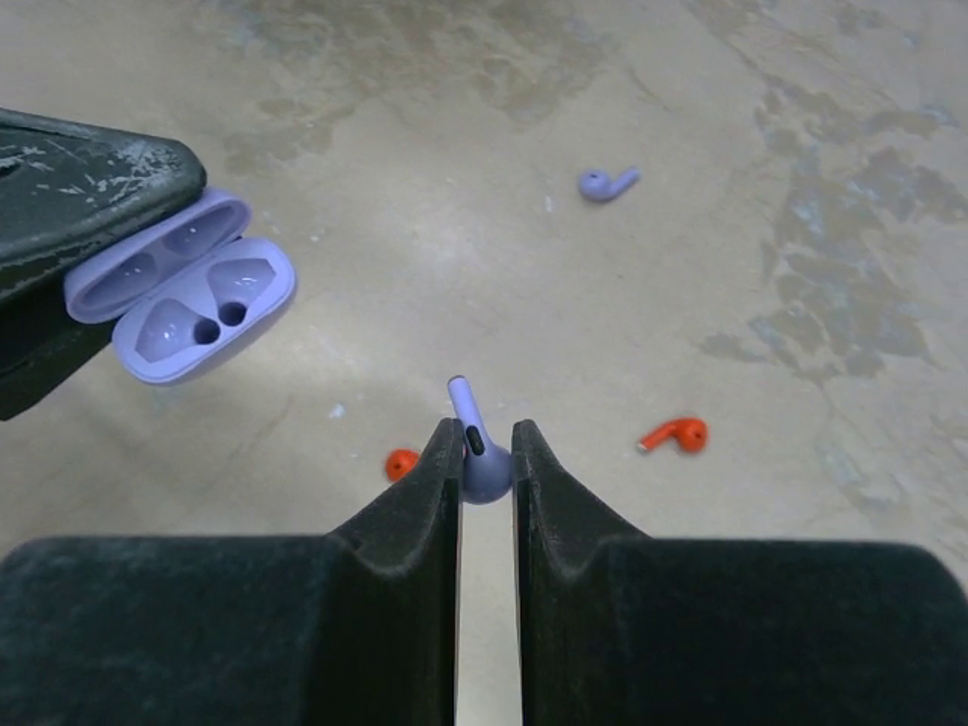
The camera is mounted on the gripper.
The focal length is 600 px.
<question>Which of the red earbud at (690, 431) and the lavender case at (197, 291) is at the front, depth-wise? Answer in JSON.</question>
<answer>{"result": "lavender case"}</answer>
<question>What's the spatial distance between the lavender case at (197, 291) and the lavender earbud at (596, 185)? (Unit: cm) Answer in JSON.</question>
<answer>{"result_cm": 21.3}</answer>
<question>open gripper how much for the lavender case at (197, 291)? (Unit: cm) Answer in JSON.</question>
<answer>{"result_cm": 4.5}</answer>
